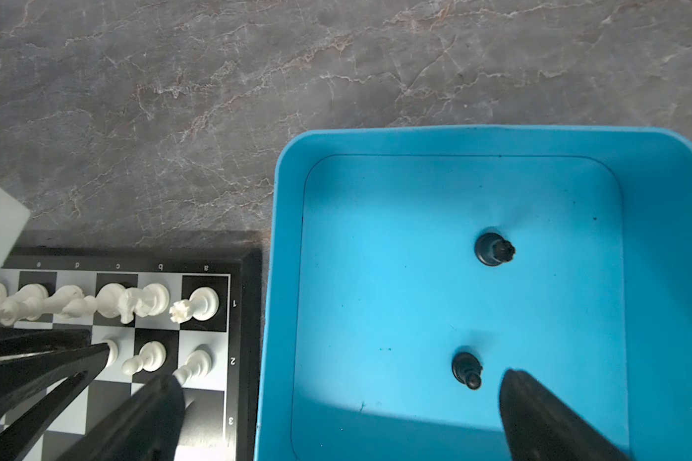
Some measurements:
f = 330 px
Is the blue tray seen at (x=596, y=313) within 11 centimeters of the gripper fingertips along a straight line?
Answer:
no
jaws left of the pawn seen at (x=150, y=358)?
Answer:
no
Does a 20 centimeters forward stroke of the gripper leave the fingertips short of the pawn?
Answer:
no
